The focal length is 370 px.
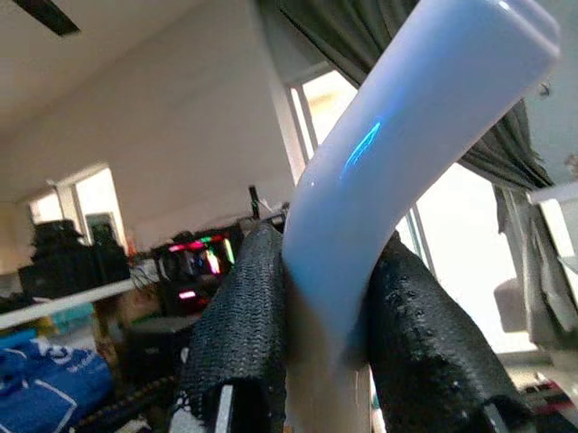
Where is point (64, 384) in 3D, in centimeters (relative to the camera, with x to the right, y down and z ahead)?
(-57.1, 43.5, 92.4)

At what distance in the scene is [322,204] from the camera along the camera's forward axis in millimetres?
70

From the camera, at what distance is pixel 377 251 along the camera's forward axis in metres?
0.071

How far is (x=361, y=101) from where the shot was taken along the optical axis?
0.069 meters

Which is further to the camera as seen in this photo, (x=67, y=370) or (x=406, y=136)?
(x=67, y=370)

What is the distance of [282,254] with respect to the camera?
0.253ft

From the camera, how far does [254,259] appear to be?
0.073 meters

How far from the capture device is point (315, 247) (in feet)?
0.233

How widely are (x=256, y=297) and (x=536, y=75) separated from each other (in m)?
0.060

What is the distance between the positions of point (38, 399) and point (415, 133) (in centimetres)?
114.2

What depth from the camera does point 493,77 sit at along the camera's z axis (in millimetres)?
61

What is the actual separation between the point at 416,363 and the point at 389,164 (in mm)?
33

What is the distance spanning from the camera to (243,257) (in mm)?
75

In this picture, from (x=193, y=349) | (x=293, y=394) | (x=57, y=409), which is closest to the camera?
(x=193, y=349)

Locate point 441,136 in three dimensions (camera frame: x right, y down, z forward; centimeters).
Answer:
(2.7, -1.3, 6.5)

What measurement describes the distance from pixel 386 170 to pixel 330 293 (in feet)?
0.086

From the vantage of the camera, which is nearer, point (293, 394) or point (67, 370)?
point (293, 394)

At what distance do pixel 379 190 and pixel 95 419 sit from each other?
107.3 cm

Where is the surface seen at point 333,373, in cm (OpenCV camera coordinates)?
(0.9, 3.4, 7.8)

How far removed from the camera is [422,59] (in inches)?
2.44

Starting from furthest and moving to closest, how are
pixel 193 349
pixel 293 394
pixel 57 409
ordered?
pixel 57 409 → pixel 293 394 → pixel 193 349

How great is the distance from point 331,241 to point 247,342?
24 mm
